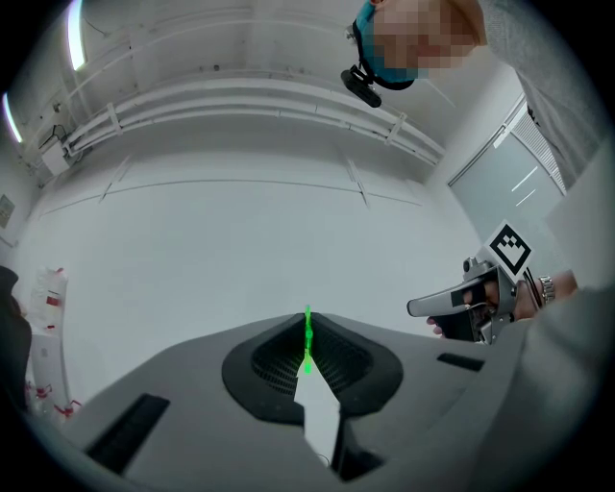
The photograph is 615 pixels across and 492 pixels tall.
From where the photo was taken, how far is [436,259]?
1.010 meters

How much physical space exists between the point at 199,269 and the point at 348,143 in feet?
6.724

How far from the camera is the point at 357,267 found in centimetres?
82.3

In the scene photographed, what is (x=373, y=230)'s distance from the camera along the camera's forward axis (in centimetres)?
98.6

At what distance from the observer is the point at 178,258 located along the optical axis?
2.026 feet

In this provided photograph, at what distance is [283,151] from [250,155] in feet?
1.066

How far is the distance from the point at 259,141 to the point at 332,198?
3.323 feet

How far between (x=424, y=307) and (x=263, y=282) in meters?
0.645

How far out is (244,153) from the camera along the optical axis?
1140 mm

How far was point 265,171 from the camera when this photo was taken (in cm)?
103.8

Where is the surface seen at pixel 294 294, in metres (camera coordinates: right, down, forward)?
(-0.059, 0.243, 0.683)

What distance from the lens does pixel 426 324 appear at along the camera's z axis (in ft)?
2.410

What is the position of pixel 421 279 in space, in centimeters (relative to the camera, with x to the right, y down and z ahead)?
(84.0, 25.2, 88.6)

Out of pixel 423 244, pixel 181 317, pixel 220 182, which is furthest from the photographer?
pixel 423 244

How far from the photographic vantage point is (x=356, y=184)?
118.6 cm

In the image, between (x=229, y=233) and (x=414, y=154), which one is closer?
(x=229, y=233)

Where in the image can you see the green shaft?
(308, 339)

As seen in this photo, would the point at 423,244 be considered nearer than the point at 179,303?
No
